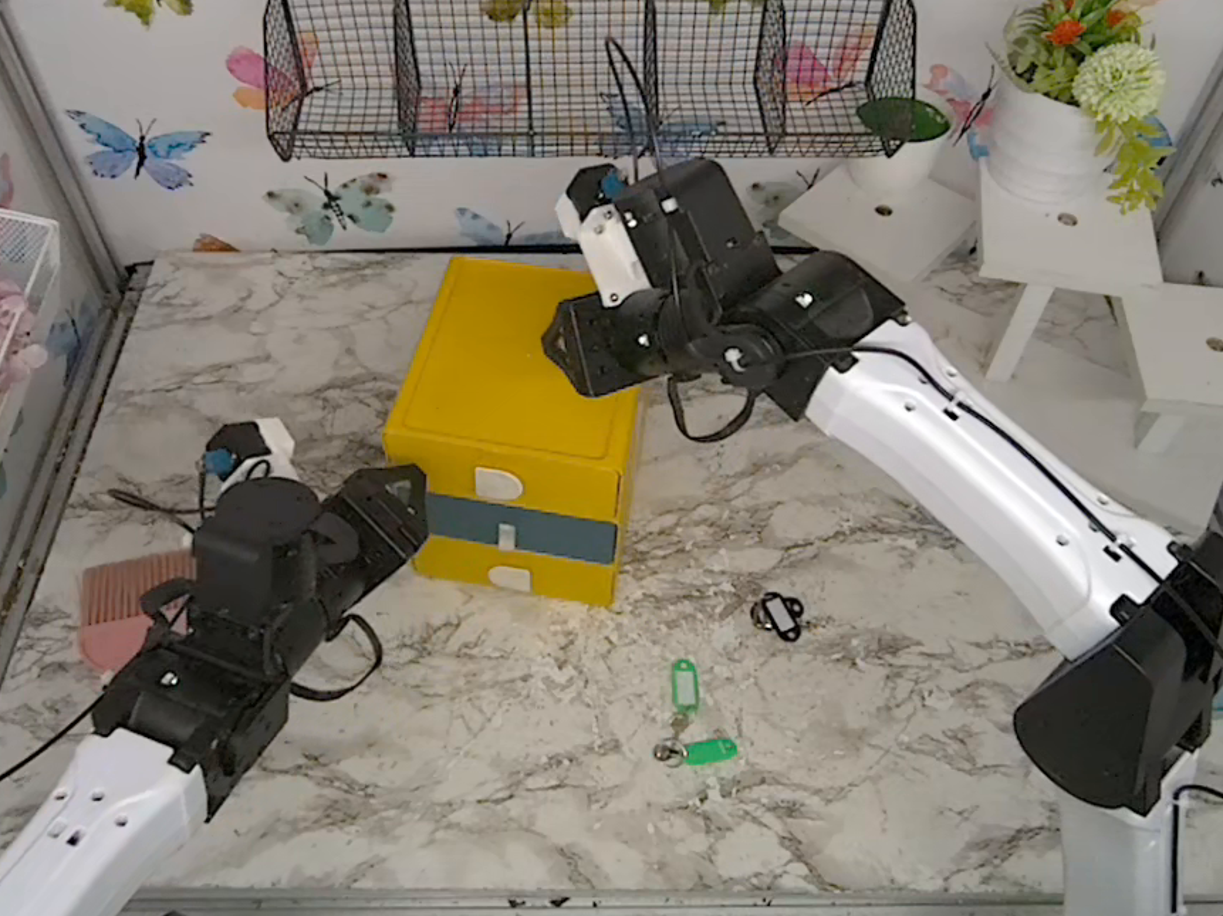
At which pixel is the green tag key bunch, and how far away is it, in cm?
(675, 751), 88.4 cm
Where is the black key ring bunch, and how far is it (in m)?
(779, 612), 0.963 m
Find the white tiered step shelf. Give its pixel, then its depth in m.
(1151, 386), 0.929 m
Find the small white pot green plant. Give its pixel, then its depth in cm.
(904, 132), 103.8 cm
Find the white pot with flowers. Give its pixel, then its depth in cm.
(1080, 110), 86.3 cm
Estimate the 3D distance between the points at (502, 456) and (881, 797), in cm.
41.4
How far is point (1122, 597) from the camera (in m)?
0.484
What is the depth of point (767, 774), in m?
0.876
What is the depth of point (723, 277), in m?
0.602
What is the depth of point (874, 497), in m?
1.048
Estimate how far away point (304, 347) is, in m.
1.171
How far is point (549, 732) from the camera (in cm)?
90.2
